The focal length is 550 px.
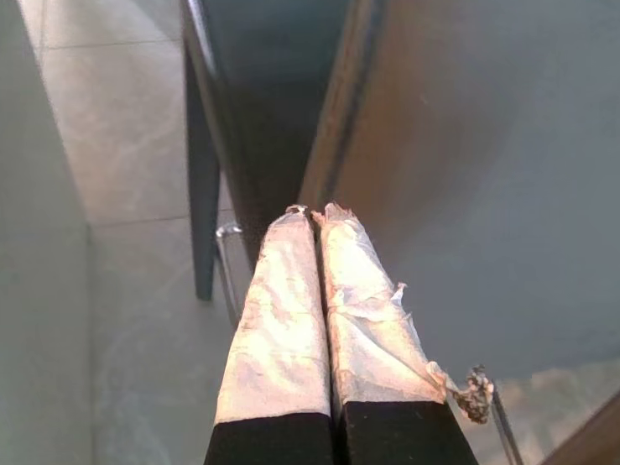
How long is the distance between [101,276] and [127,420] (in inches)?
10.43

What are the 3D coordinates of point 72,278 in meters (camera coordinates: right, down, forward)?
(-0.346, 0.066, 0.762)

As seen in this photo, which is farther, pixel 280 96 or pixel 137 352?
pixel 137 352

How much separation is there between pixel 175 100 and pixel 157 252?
444mm

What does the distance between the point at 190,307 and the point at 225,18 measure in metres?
0.572

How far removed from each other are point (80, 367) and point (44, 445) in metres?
0.243

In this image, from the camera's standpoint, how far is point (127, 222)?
989 millimetres

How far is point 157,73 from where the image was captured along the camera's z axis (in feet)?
4.251

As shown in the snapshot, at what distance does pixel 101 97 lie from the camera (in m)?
1.211

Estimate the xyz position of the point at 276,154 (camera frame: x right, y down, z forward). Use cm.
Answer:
(-2.1, -4.8, 33.5)

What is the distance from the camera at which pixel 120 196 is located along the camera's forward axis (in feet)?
3.380

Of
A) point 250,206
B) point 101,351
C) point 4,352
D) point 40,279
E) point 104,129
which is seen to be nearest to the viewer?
point 250,206

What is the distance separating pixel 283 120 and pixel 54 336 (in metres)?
0.412

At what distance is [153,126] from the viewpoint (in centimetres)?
117.2

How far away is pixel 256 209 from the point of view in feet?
1.022

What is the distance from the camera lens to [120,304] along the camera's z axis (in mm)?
876

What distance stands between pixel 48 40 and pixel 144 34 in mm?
238

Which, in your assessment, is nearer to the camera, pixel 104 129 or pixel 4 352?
pixel 4 352

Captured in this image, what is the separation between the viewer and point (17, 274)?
48.6cm

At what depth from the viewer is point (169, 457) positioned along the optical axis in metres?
0.730

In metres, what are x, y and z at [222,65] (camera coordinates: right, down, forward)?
(-0.062, -0.116, 0.381)

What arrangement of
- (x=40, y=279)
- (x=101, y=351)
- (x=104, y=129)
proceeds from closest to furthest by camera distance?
(x=40, y=279) → (x=101, y=351) → (x=104, y=129)

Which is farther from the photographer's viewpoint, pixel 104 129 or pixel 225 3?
pixel 104 129
